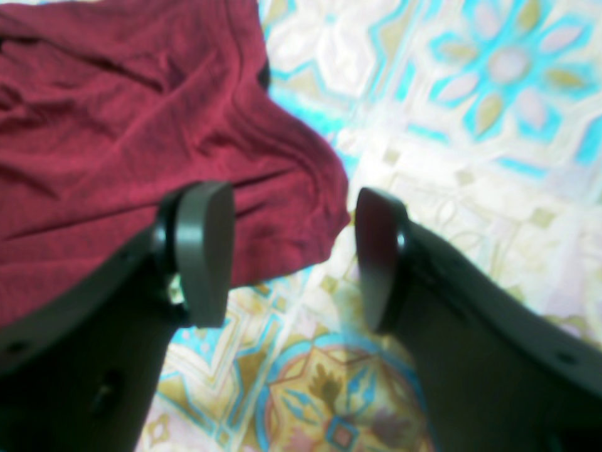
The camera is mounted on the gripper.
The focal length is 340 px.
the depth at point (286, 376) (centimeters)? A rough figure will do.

17 centimeters

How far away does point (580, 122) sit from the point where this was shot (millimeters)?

143 millimeters

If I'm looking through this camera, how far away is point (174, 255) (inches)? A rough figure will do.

3 inches

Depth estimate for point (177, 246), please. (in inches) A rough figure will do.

3 inches

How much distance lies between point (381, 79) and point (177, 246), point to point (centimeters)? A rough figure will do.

14 centimeters

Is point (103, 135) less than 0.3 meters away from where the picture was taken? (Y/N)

Y

